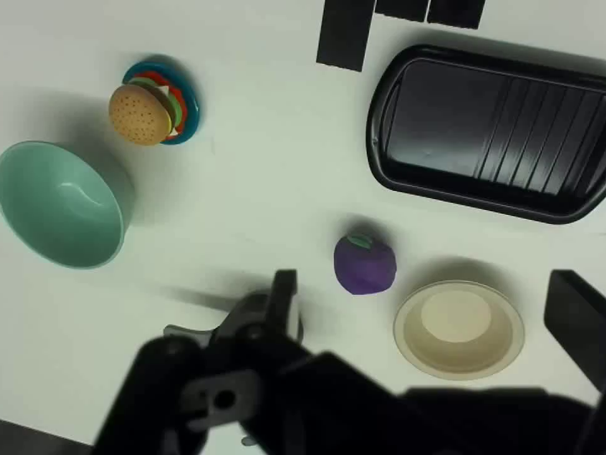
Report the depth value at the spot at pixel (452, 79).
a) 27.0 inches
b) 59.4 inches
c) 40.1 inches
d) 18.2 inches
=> d
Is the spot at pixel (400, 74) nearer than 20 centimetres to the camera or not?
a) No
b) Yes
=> a
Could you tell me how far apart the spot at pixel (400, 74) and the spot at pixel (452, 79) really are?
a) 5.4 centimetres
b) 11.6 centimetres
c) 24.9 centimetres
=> a
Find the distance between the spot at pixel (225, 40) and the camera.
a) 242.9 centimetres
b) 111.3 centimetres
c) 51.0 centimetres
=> c
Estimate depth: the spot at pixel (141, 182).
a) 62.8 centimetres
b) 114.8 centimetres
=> a
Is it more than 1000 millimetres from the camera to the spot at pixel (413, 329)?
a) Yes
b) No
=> b
